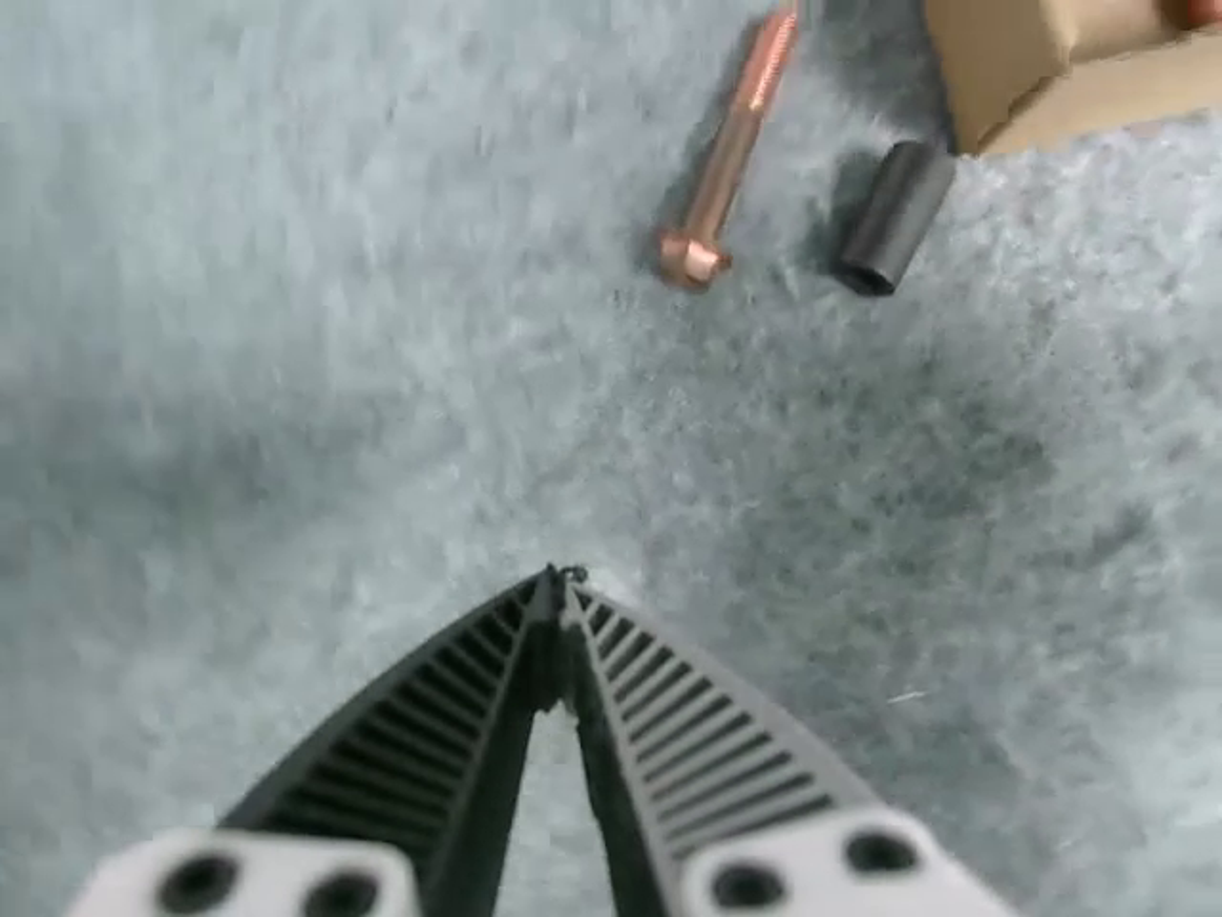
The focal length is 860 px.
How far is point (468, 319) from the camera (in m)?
0.222
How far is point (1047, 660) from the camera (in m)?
0.205
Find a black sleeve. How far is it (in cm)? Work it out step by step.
Location: (890, 216)
Edges: (868, 201), (926, 230)
Size in the image = √((926 − 868)² + (230 − 201)²) = 65 px
Actual size ≈ 1.5 cm
Depth = focal length × actual size / size in the image = 860 × 1.5 / 65 = 19.8 cm
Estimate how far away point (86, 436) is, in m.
0.227
